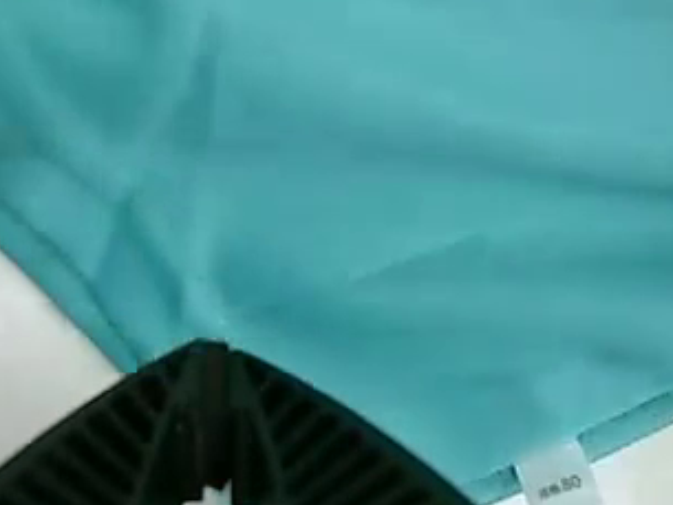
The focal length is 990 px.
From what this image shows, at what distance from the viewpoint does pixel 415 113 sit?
0.591 ft

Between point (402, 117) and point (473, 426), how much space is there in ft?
0.25

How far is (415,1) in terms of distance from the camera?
0.556 ft

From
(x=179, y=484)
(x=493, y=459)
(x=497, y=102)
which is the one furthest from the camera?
(x=493, y=459)

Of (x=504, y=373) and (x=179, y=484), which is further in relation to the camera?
(x=504, y=373)

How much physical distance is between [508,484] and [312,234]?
8.0 cm

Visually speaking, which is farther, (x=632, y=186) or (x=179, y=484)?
(x=632, y=186)

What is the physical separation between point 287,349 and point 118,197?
0.05 meters

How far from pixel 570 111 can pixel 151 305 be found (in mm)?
86

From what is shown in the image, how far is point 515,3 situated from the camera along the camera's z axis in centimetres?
17.2

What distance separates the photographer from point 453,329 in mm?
206

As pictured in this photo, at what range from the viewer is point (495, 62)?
177 mm

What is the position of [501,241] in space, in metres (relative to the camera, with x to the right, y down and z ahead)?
(0.032, -0.002, 0.196)

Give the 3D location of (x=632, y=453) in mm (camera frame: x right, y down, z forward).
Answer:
(65, 45, 227)

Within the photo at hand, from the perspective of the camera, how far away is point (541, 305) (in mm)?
205

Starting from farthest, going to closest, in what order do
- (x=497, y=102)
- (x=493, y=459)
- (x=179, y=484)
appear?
(x=493, y=459) > (x=497, y=102) > (x=179, y=484)

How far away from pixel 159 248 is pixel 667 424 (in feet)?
0.39

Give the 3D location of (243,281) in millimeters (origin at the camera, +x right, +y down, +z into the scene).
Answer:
(-18, 6, 194)

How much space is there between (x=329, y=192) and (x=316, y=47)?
0.03 meters

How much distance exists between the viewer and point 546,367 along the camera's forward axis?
213 mm

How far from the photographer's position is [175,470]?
0.11 meters

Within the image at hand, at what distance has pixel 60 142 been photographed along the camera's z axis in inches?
6.90
